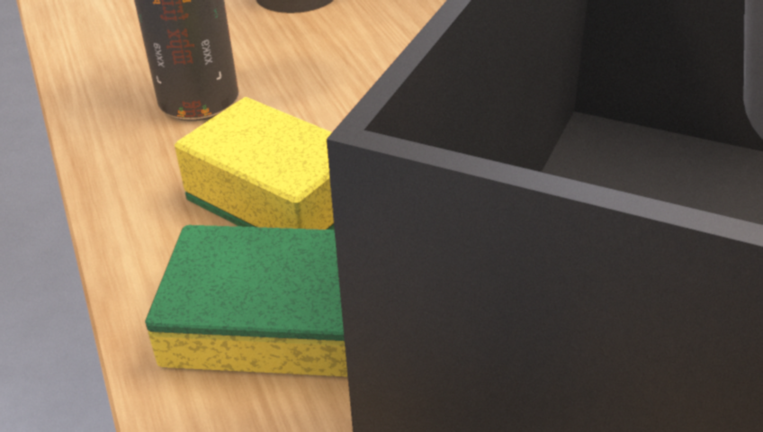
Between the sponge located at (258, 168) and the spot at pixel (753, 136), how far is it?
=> about 11.2 in
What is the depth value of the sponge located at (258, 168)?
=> about 18.6 in
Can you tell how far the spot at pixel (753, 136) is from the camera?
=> about 20.8 in
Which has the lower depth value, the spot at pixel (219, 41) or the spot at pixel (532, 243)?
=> the spot at pixel (532, 243)
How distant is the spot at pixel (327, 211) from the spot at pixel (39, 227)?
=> about 51.9 in
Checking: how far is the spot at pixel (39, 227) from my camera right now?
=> about 65.2 in
